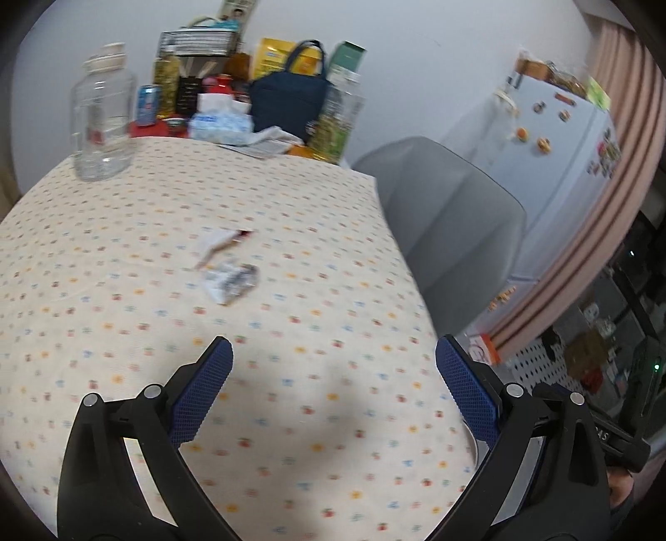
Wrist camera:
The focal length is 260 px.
The depth of the surface at <207, 173> is 37 cm.
The surface at <261, 276> has a depth from the camera of 26 cm.
In this photo, of the surface at <528, 177> and the surface at <337, 265>, the more distant one is the surface at <528, 177>.
Depth comparison of the surface at <393, 194> and the surface at <367, 316>: the farther is the surface at <393, 194>.
In this image, the depth of the surface at <215, 214> is roughly 30 cm.
